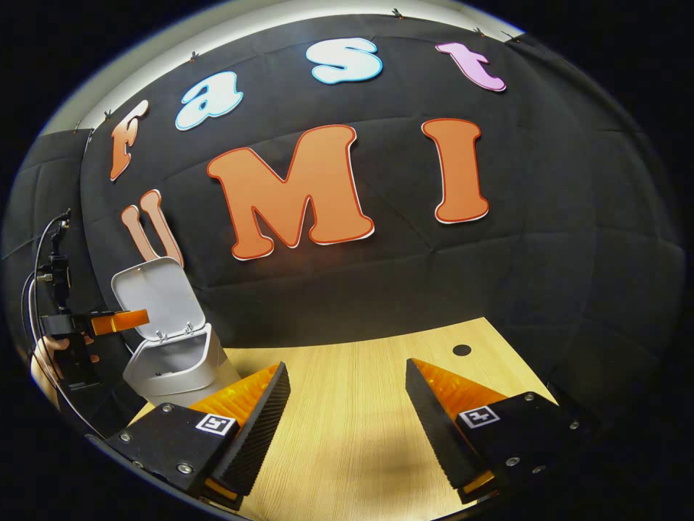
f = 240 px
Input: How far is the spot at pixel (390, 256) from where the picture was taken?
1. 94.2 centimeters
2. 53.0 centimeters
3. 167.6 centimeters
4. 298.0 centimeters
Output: 2
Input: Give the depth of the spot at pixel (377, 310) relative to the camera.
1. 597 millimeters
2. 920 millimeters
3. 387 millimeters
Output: 1
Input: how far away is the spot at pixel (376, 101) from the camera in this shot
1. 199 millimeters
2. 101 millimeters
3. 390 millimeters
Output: 3
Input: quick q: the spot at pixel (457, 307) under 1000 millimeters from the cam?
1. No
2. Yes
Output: 2
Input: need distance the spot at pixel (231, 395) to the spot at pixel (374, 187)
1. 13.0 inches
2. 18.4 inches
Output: 2
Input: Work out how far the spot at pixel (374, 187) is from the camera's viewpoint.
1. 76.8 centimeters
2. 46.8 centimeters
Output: 2
